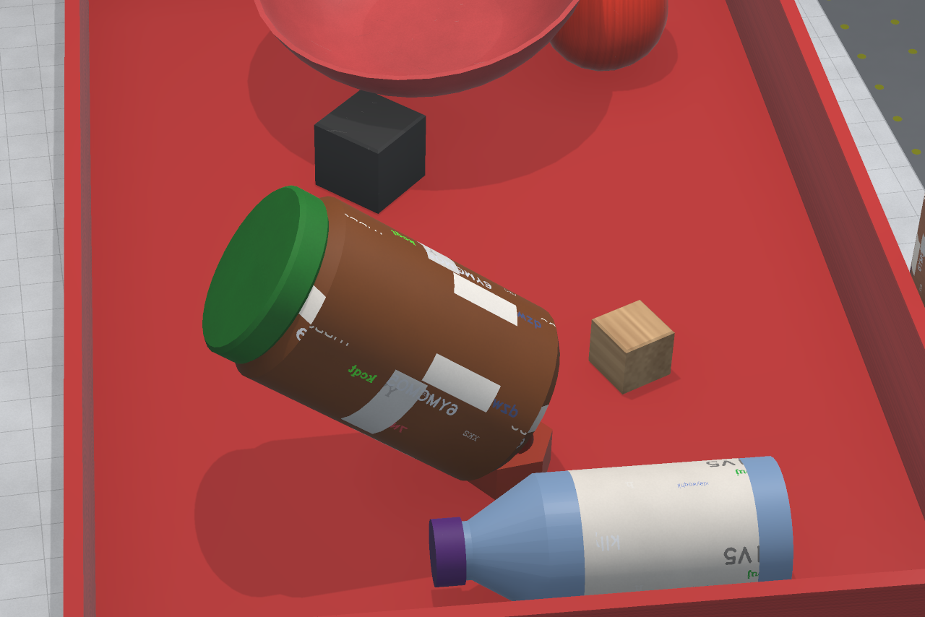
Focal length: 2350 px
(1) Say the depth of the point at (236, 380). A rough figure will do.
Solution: about 116cm
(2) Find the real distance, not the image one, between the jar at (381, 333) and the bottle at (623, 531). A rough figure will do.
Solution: about 13cm
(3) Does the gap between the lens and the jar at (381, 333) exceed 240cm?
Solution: no
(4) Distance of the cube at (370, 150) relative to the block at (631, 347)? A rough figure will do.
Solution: about 19cm
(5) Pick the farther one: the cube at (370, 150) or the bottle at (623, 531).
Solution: the cube
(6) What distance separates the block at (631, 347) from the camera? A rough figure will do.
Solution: about 114cm
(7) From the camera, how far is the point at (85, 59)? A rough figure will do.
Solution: about 132cm
